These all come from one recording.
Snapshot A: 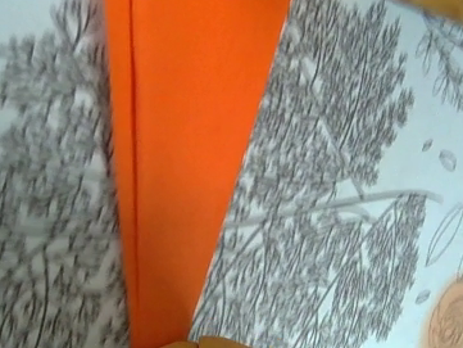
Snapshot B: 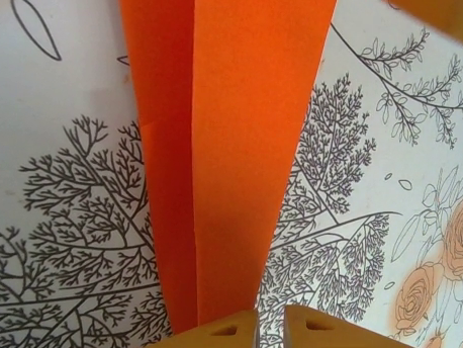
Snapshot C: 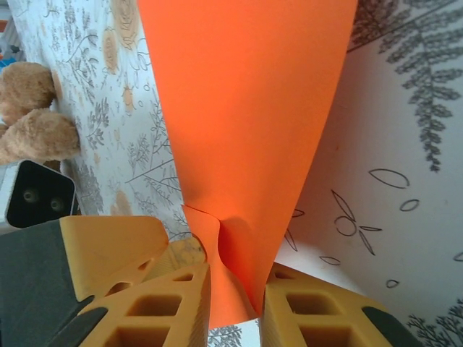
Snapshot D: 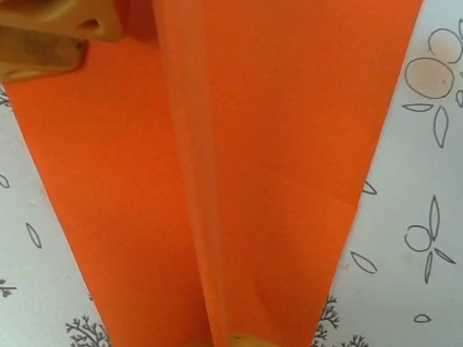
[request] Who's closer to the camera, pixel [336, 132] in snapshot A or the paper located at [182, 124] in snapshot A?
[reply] The paper located at [182, 124] in snapshot A
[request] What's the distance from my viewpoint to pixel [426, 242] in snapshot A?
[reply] 0.139 m
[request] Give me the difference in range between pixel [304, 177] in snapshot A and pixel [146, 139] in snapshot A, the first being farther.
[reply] 0.026 m
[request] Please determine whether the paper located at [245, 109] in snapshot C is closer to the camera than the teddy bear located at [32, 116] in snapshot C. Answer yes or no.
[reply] Yes
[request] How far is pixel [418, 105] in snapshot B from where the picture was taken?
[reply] 0.131 m
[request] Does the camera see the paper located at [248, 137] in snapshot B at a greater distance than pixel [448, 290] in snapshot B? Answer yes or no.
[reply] No
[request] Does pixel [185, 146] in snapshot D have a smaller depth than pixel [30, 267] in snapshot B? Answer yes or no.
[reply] No
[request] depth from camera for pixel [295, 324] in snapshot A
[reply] 0.112 m
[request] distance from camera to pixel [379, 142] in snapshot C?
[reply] 0.072 m
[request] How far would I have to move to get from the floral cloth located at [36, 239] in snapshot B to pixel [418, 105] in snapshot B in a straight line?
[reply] 0.119 m
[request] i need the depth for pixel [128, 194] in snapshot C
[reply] 0.248 m
